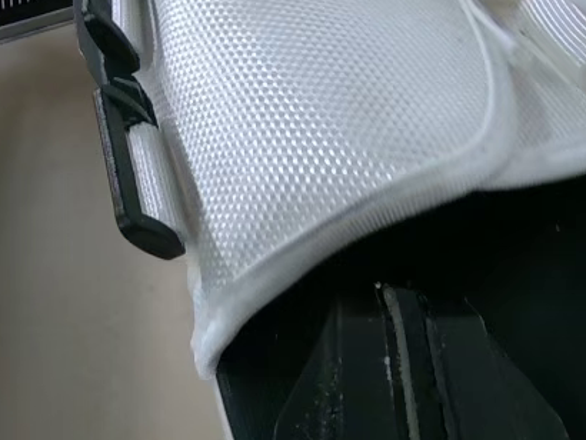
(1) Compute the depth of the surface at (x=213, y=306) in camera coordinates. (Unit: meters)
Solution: Around 0.090 m.
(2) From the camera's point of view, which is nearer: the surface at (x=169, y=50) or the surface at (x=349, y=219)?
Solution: The surface at (x=349, y=219).
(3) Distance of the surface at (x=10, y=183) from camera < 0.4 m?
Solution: Yes.
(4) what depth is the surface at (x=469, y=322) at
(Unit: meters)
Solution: Around 0.070 m.
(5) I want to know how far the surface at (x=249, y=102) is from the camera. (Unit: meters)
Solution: Around 0.095 m.
